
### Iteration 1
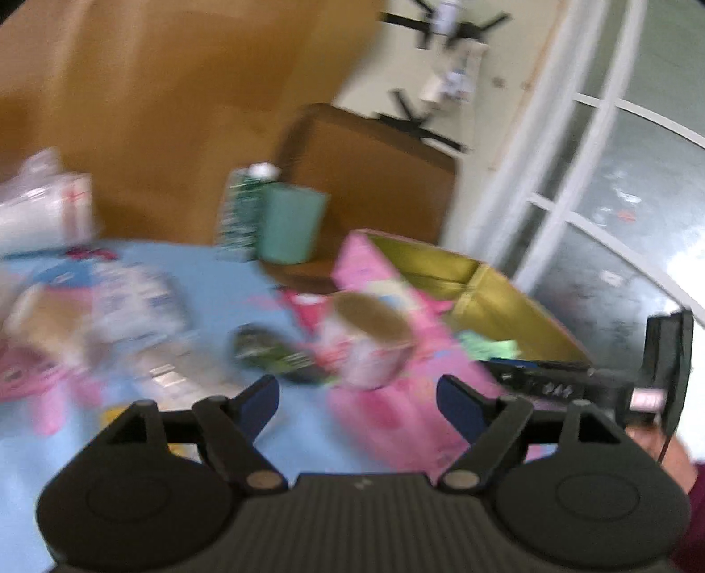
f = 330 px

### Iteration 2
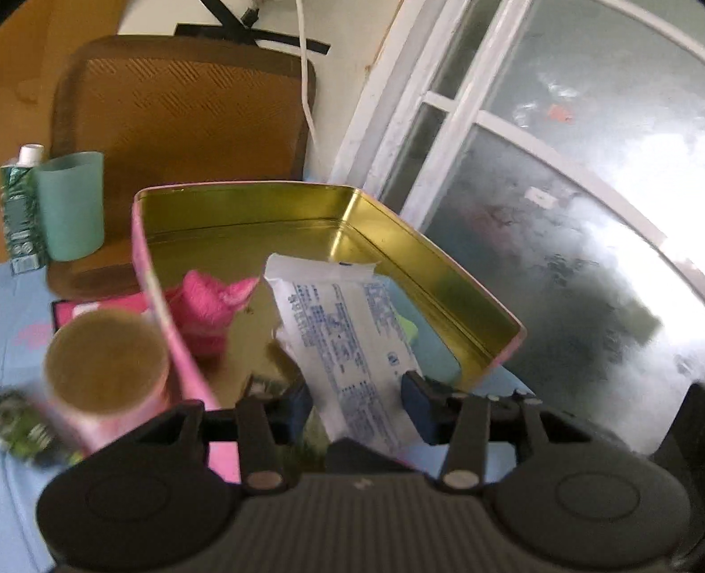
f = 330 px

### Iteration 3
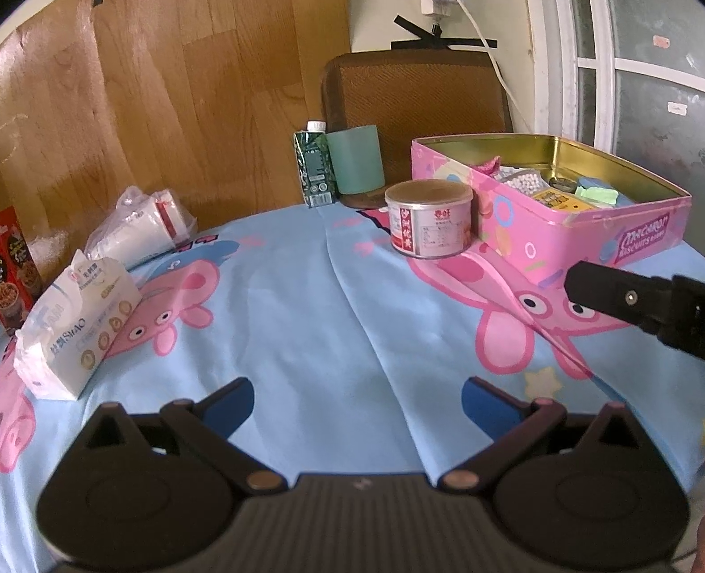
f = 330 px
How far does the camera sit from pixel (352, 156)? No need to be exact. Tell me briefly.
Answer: 445 millimetres, roughly.
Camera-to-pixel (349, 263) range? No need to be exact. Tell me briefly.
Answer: 296 millimetres or so.
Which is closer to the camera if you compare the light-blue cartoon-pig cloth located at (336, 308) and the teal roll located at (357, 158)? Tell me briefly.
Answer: The light-blue cartoon-pig cloth, it seems.
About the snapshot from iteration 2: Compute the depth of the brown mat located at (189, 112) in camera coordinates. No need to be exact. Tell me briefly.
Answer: Depth: 310 millimetres.
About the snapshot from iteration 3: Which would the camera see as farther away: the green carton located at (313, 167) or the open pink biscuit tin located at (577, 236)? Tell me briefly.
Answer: Looks like the green carton.
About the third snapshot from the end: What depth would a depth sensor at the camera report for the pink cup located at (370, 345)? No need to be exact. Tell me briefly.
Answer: Around 252 millimetres.
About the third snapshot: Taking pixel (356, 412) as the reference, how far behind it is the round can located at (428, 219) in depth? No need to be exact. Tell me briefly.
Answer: by 98 millimetres
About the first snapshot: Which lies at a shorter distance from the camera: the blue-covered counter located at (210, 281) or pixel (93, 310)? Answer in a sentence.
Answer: The closer one is pixel (93, 310).
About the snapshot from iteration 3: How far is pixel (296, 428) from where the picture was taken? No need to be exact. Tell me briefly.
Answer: Looks like 162 millimetres.
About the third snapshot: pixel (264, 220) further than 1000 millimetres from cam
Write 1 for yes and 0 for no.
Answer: 0
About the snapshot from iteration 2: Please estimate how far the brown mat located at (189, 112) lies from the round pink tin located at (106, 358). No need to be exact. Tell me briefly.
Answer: approx 298 millimetres
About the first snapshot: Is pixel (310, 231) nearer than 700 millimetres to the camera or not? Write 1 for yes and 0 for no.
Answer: 1
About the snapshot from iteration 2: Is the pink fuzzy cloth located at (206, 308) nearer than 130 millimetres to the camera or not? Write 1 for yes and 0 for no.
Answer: 0
